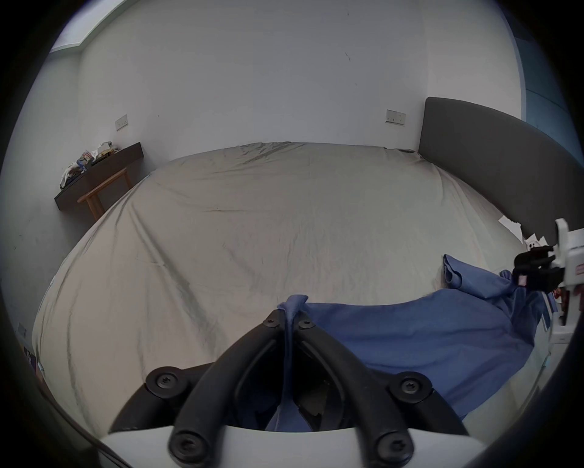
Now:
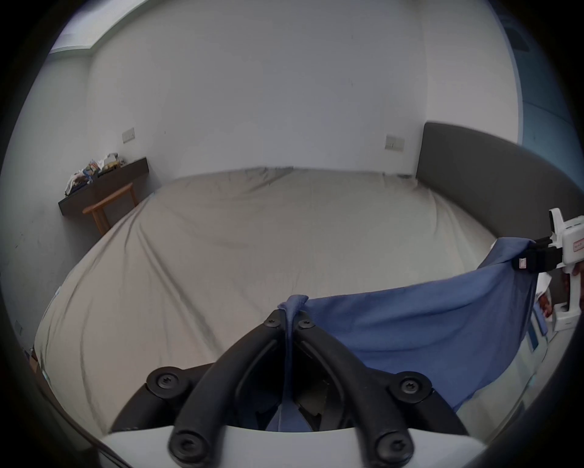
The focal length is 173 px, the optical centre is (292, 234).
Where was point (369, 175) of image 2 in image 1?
[370, 149]
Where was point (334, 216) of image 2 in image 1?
[334, 183]
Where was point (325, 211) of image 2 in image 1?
[325, 178]
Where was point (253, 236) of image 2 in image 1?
[247, 202]
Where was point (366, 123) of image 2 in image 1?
[366, 97]
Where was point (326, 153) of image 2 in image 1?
[325, 127]
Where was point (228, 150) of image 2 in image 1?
[223, 127]
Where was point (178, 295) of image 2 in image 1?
[163, 265]
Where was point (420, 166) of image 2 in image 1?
[422, 140]
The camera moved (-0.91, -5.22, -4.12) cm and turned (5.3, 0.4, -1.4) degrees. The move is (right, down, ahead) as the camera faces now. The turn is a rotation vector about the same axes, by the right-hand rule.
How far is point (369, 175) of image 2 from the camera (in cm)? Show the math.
In image 1: (370, 149)
Lens distortion: too large to triangulate
Depth by eye ≈ 110.6 cm
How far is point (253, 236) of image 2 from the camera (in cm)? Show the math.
In image 1: (247, 202)
Lens distortion: small
Without the rotation = (247, 202) rotated by (-5.3, -0.4, 1.4) degrees = (247, 217)
Shift in y = 217 - 236 = -19 px
Pixels from centre = 217 - 234 = -17 px
Depth = (focal length * move down - pixels from centre * move ahead) / shift = (173 * (-5.22) - (-17) * (-4.12)) / (-19) = (-903.06 - 70.04) / (-19) = -973.1 / (-19) = 51.2 cm
